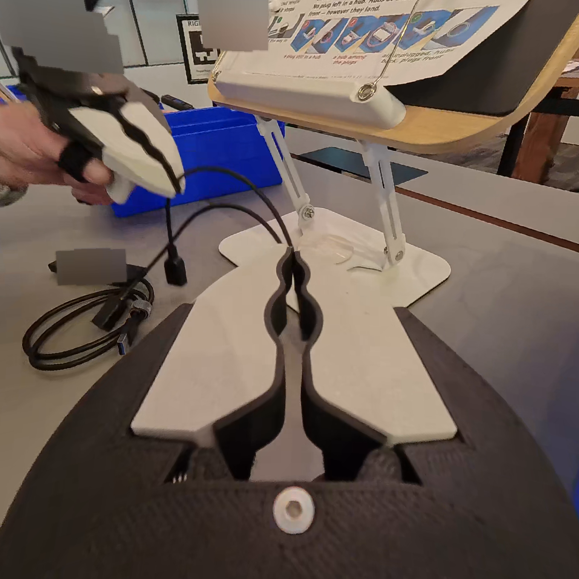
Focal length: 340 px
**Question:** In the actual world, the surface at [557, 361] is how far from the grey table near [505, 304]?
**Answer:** roughly 0.065 m

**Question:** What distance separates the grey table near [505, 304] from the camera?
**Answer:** roughly 0.302 m

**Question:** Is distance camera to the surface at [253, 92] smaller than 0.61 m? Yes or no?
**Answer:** yes

